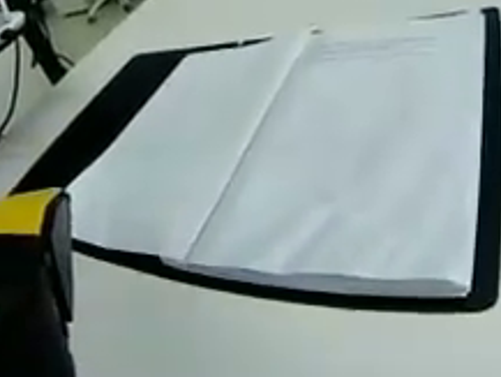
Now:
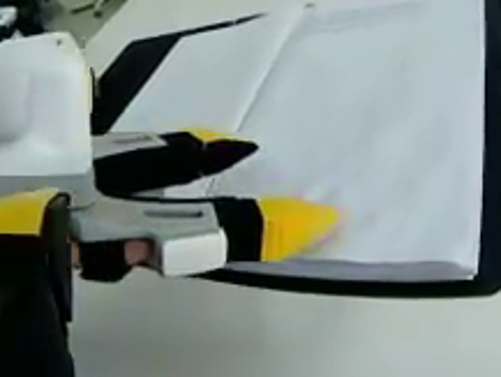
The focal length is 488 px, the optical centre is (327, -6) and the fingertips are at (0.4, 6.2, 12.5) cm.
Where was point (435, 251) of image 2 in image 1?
[432, 269]
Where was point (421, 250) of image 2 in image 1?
[418, 269]
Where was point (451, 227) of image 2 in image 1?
[447, 249]
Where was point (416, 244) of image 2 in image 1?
[414, 263]
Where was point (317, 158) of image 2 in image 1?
[320, 184]
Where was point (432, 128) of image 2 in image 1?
[432, 158]
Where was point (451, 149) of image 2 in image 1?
[449, 178]
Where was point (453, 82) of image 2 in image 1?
[453, 115]
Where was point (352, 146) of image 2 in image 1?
[354, 174]
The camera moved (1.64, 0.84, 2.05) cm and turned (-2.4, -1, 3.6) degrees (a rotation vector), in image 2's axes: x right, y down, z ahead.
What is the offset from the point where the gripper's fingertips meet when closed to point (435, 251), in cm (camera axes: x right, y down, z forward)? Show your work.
In image 1: (432, 269)
Lens distortion: too large to triangulate
Estimated depth: about 21.3 cm
Right of the camera: about 5.3 cm
Down from the camera: about 12.6 cm
From the fingertips = (right, down, depth) - fingertips = (5.3, 12.6, 21.3) - (0.4, 6.2, 12.5) = (4.9, 6.4, 8.8) cm
Between the fingers? no
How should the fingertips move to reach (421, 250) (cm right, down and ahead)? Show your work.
In image 1: (418, 269)
Lens distortion: too large to triangulate
Estimated depth: about 21.7 cm
Right of the camera: about 4.7 cm
Down from the camera: about 12.8 cm
From the fingertips = (right, down, depth) - fingertips = (4.7, 12.8, 21.7) - (0.4, 6.2, 12.5) = (4.3, 6.6, 9.2) cm
Between the fingers? no
